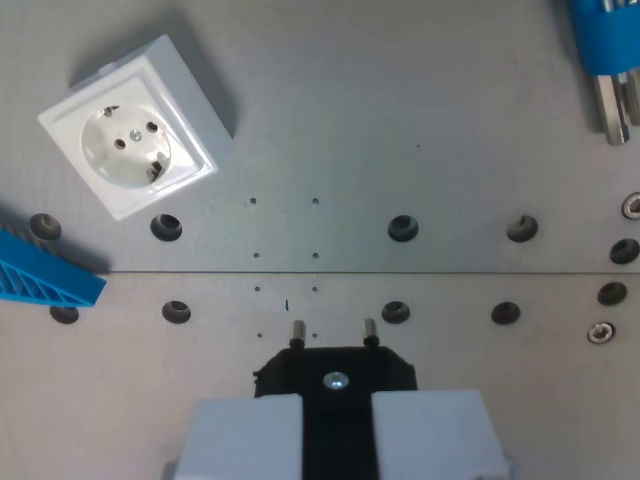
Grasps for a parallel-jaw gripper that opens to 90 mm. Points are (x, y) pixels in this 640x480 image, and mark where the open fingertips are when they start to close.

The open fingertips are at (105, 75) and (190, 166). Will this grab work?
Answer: No

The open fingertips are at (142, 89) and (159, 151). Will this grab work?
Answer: No

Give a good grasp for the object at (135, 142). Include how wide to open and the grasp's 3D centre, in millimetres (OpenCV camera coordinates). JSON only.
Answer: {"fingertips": [[83, 54], [208, 183]], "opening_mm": 84, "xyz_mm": [-84, -60, 309]}

